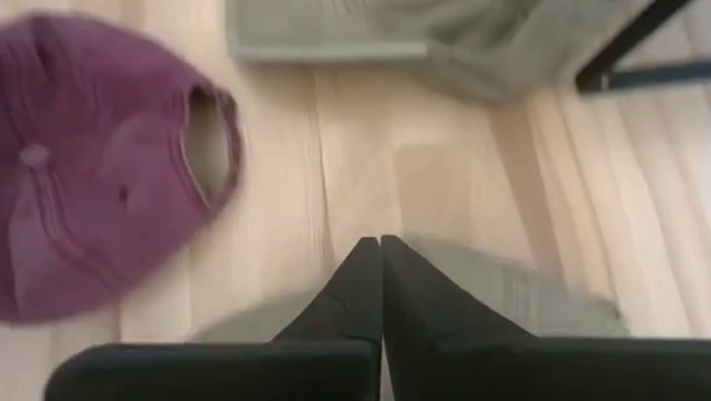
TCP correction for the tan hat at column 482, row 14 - 0.08 metres right; 0.06 metres up
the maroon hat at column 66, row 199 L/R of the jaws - left
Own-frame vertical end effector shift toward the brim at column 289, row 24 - up
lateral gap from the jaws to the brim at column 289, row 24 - 0.05 metres left
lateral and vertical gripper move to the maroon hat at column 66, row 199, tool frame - 0.18 metres left; 0.04 metres down
